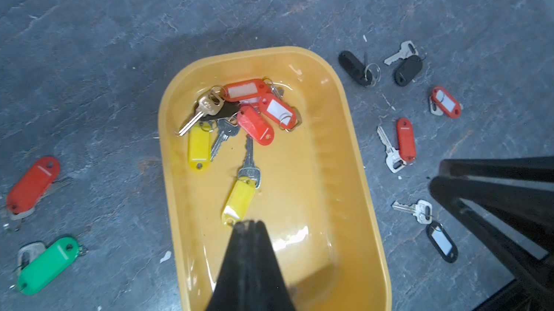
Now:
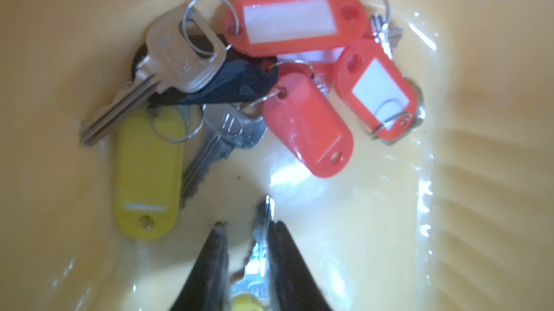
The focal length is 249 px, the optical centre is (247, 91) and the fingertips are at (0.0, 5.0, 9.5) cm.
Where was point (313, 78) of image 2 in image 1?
[253, 107]
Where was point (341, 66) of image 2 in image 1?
[261, 102]
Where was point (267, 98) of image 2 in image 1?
[236, 113]
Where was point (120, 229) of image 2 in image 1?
[190, 170]
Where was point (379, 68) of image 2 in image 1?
[275, 102]
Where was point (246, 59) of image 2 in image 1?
[230, 103]
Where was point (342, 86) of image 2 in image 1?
[262, 109]
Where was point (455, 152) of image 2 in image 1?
[315, 131]
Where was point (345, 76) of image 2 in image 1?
[262, 105]
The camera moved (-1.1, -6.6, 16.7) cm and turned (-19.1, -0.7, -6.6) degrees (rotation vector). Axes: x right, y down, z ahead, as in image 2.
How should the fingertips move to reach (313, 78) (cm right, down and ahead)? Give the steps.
Same point in image 1: (253, 107)
Lens distortion: small
Without the rotation = (253, 107) rotated by (19.1, 0.7, 6.6) degrees = (259, 23)
Shift in y = 23 - 78 = -55 px
Pixels from centre = 23 - 91 = -68 px
Depth = (focal length × move down - pixels from centre × move ahead) / shift = (249 × (-6.6) - (-68) × 16.7) / (-55) = (-1643.4 - (-1135.6)) / (-55) = -507.8 / (-55) = 9.2 cm
Right of the camera = (x - centre x) × depth / focal length = (313 - 247) × 9.2 / 249 = 2.4 cm
Down from the camera = (y - centre y) × depth / focal length = (78 - 91) × 9.2 / 249 = -0.5 cm
Offset = (right, down, depth) - fingertips = (2.4, -0.5, 9.2) - (0.0, 5.0, 9.5) = (2.4, -5.5, -0.3) cm
Between the fingers? no
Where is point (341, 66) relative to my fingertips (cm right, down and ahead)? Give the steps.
Same point in image 1: (261, 102)
Lens distortion: small
Without the rotation = (261, 102) rotated by (19.1, 0.7, 6.6) degrees = (268, 19)
Shift in x = 268 - 341 = -73 px
Pixels from centre = 268 - 247 = 21 px
Depth = (focal length × move right - pixels from centre × move ahead) / shift = (249 × (-1.1) - 21 × 16.7) / (-73) = (-273.9 - 350.7) / (-73) = -624.6 / (-73) = 8.6 cm
Right of the camera = (x - centre x) × depth / focal length = (341 - 247) × 8.6 / 249 = 3.2 cm
Down from the camera = (y - centre y) × depth / focal length = (66 - 91) × 8.6 / 249 = -0.9 cm
Offset = (right, down, depth) - fingertips = (3.2, -0.9, 8.6) - (0.0, 5.0, 9.5) = (3.2, -5.9, -0.9) cm
Between the fingers? no
